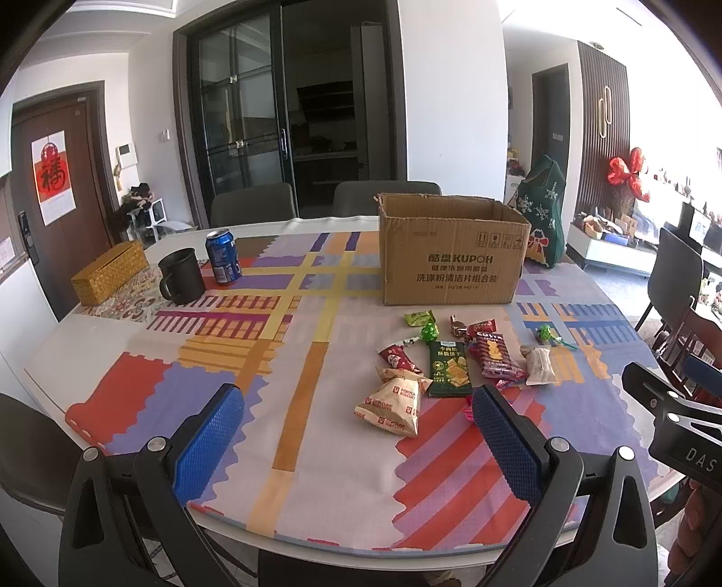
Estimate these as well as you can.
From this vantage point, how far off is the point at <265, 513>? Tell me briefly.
The depth of the point at <265, 513> is 19.1 centimeters.
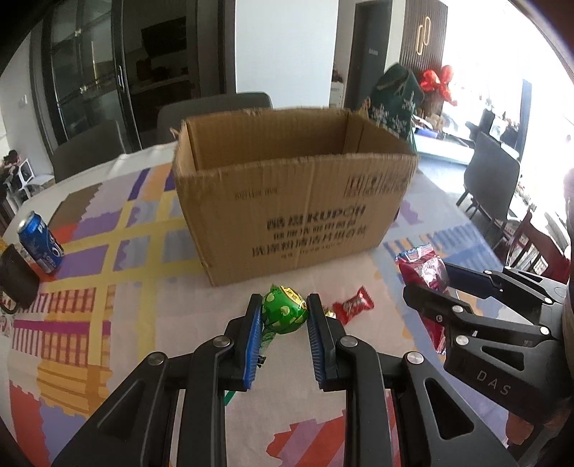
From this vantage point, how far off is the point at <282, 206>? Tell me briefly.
The depth of the point at <282, 206> is 17.9 centimeters.
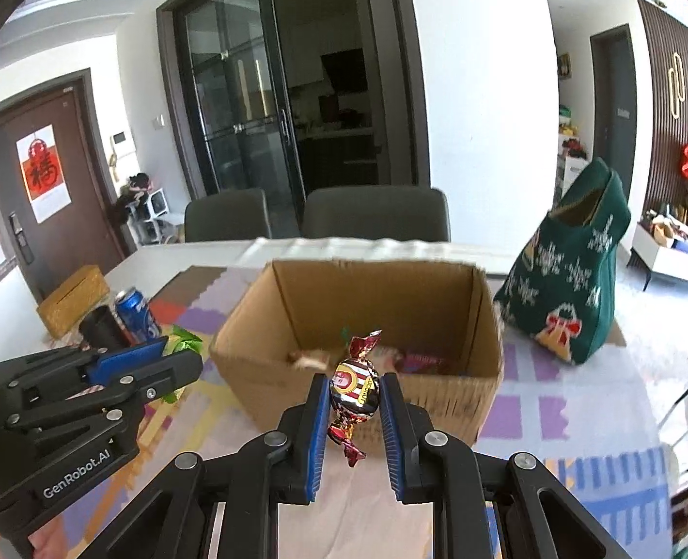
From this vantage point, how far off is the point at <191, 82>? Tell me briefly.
The depth of the point at <191, 82> is 143.4 centimeters.
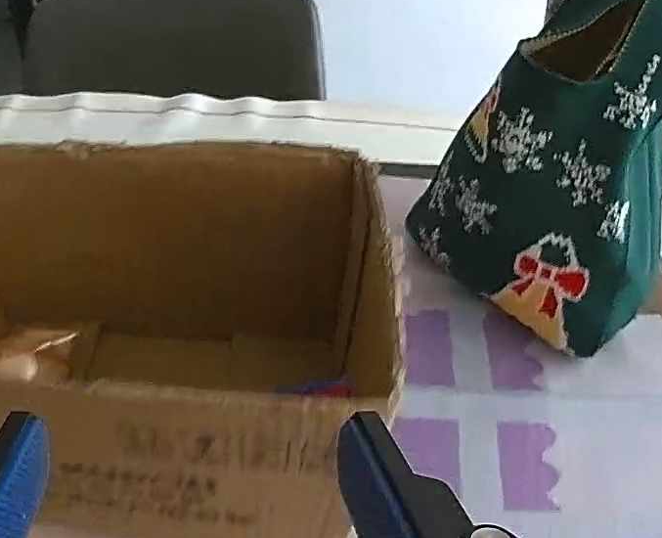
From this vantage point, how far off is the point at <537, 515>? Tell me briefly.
The depth of the point at <537, 515> is 31.3 centimeters.
